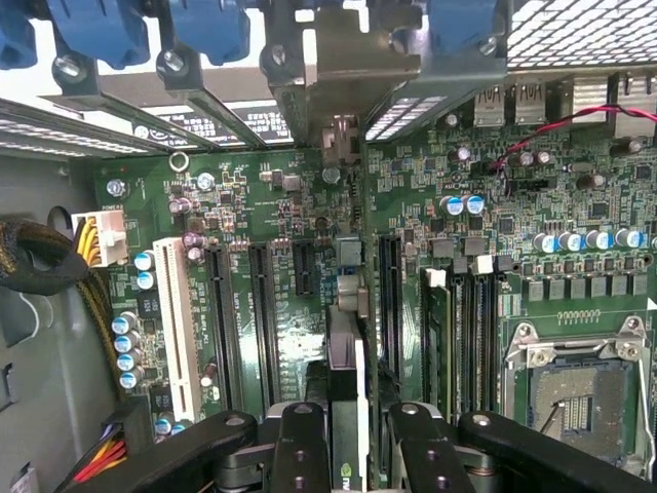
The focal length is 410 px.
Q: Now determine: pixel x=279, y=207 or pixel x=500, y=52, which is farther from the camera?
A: Between pixel x=279, y=207 and pixel x=500, y=52, the more distant from the lens is pixel x=279, y=207.
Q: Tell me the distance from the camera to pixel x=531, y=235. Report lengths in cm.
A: The photo places pixel x=531, y=235 at a depth of 19.5 cm.
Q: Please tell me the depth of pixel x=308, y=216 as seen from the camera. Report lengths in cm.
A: From where the picture was taken, pixel x=308, y=216 is about 19.1 cm away.
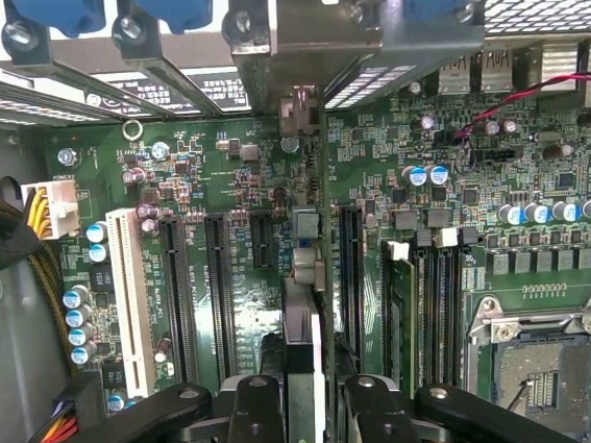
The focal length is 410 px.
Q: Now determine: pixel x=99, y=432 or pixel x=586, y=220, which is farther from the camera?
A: Between pixel x=99, y=432 and pixel x=586, y=220, the more distant from the lens is pixel x=586, y=220.
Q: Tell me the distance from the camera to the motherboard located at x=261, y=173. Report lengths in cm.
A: The photo places the motherboard located at x=261, y=173 at a depth of 18.6 cm.
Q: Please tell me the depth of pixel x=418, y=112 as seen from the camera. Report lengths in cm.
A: From where the picture was taken, pixel x=418, y=112 is about 18.6 cm away.
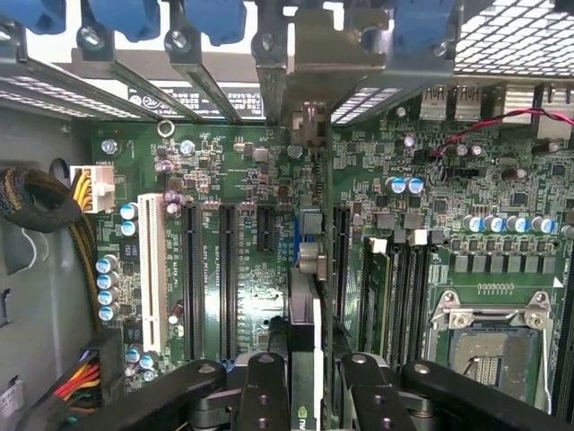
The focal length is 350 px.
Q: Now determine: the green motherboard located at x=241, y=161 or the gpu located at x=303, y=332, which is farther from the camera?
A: Between the green motherboard located at x=241, y=161 and the gpu located at x=303, y=332, the more distant from the lens is the green motherboard.
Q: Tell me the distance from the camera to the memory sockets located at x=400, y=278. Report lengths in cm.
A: The photo places the memory sockets located at x=400, y=278 at a depth of 20.3 cm.
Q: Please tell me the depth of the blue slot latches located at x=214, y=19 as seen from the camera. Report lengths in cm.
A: From where the picture was taken, the blue slot latches located at x=214, y=19 are about 7.1 cm away.
